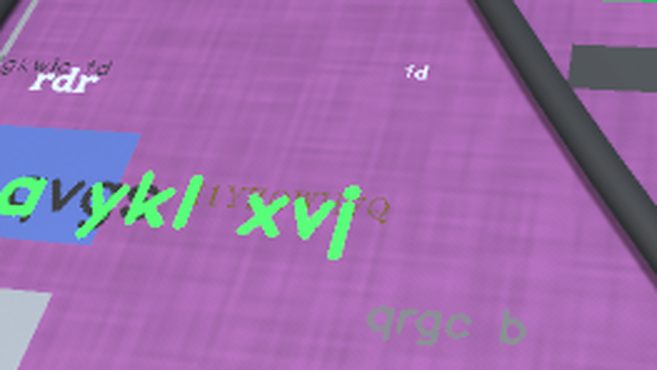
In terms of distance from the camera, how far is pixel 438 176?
16.4 centimetres

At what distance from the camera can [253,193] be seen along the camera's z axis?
0.559 ft

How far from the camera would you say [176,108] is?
0.19 m

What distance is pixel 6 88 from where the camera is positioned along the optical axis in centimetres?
19.9

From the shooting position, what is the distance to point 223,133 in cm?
18.0

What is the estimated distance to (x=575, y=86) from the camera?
0.17m

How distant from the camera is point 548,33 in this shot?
0.18 metres

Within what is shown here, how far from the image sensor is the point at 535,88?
0.17 meters
